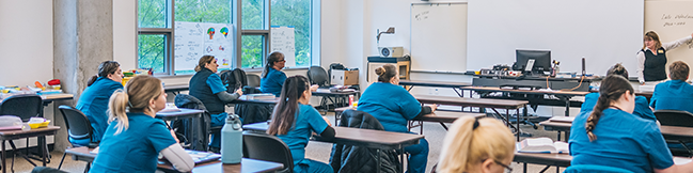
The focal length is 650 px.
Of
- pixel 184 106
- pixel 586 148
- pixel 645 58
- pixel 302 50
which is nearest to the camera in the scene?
pixel 586 148

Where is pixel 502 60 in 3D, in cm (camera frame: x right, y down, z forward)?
(230, -39, 951)

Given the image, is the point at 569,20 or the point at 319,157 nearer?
the point at 319,157

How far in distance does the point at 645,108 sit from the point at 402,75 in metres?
5.90

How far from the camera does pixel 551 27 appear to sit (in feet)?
29.7

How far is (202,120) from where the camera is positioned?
6014mm

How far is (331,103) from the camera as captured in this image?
10.7m

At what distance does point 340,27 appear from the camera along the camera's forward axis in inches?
429

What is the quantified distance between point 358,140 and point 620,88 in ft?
5.00

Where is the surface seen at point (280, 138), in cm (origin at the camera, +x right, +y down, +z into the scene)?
(-38, 30, 373)

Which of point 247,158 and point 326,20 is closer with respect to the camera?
point 247,158

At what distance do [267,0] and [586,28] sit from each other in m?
4.50

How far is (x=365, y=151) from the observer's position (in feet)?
13.6

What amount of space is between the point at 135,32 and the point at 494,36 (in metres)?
5.03

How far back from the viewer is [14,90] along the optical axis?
20.2 feet

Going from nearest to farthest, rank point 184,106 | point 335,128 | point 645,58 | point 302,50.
point 335,128, point 184,106, point 645,58, point 302,50

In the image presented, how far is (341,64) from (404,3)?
141 centimetres

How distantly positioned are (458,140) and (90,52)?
574 centimetres

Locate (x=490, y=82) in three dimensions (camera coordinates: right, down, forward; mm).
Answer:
(1873, -49, 8386)

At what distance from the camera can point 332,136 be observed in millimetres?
3822

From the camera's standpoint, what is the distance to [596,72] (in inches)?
348

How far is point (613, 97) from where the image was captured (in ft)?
9.44

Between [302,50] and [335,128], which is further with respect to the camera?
[302,50]
